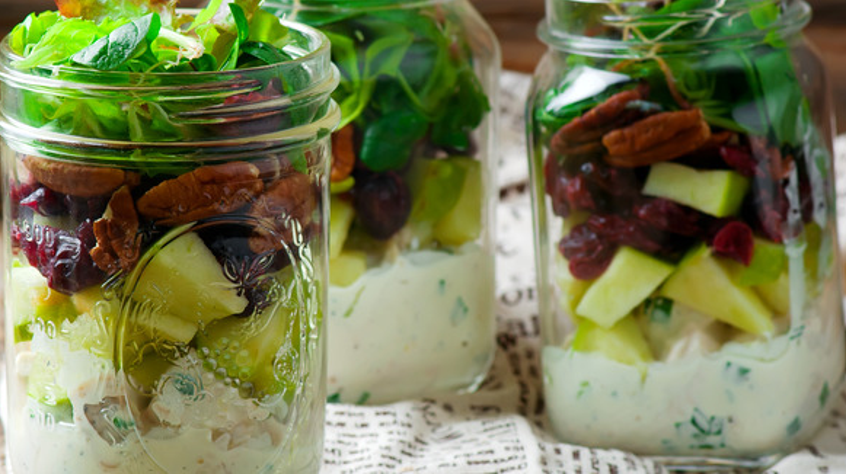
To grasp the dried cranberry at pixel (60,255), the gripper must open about 2 cm.
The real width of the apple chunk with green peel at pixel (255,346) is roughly 2 cm.
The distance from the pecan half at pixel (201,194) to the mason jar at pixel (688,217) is 14 cm.
